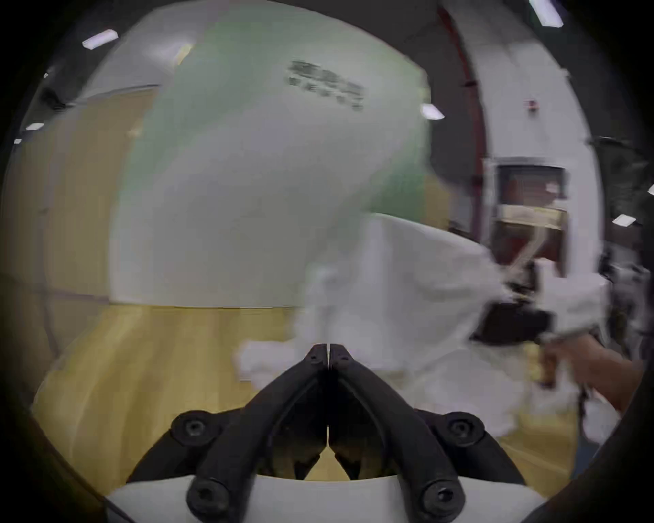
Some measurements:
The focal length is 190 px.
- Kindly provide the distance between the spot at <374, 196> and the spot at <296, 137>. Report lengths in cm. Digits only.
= 38
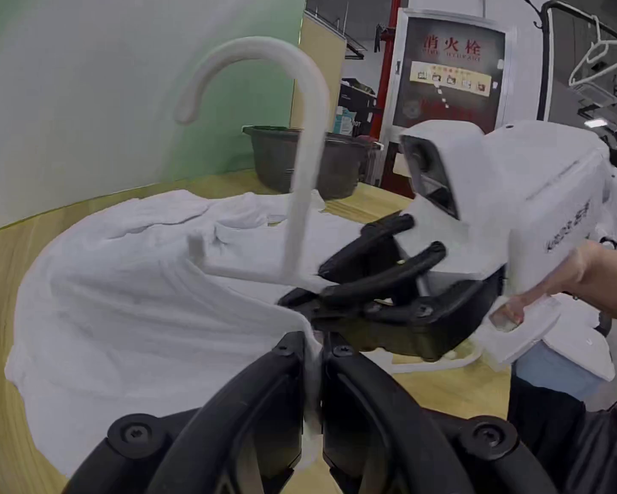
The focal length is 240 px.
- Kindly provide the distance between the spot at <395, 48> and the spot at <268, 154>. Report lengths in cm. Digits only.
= 116
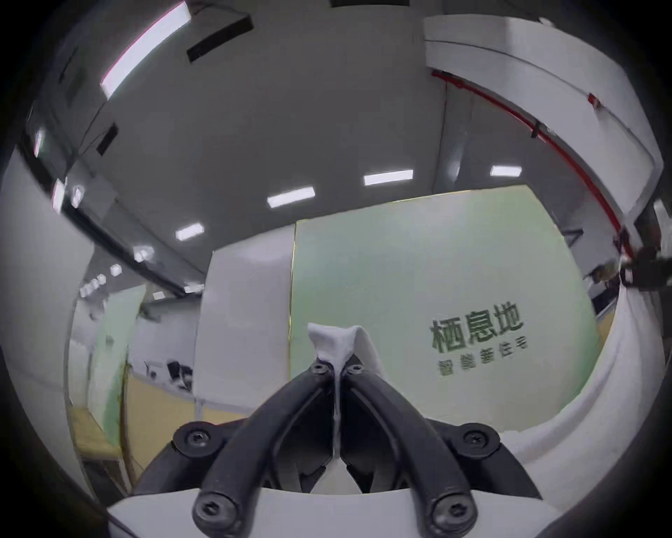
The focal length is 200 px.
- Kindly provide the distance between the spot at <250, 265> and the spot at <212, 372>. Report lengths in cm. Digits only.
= 46
